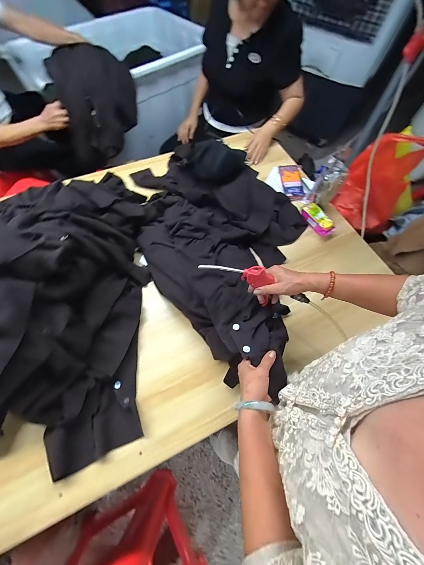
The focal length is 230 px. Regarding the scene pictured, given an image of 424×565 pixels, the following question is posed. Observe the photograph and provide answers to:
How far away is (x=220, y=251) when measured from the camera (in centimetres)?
67.2

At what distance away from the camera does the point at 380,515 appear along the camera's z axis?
180 mm

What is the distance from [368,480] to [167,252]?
1.937ft

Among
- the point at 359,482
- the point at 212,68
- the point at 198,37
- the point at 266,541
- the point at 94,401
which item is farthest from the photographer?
the point at 198,37

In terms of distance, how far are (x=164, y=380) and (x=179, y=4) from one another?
8.875 feet

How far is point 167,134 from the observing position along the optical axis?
1.417m

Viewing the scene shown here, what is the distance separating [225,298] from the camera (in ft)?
1.865

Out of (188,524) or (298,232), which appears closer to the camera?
(298,232)

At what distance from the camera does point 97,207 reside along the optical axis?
643mm

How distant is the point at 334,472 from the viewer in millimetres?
228

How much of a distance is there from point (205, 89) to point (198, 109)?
0.145 meters

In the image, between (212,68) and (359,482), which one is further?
(212,68)

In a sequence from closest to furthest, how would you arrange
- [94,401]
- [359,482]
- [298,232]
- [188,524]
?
[359,482], [94,401], [298,232], [188,524]

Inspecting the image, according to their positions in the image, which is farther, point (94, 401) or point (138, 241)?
point (138, 241)

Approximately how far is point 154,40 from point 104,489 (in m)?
2.108

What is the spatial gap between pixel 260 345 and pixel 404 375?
27.1cm

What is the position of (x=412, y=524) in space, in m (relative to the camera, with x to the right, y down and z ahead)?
(0.144, 0.173, 0.165)

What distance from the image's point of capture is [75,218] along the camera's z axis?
57.4 cm

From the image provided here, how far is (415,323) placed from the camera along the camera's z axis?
0.809ft

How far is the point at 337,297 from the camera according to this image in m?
0.481

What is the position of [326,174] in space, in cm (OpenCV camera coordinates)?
(37.6, -35.5, 75.6)

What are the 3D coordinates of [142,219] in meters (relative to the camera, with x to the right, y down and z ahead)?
(-0.216, -0.195, 0.712)

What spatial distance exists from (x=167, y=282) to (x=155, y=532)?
3.696ft
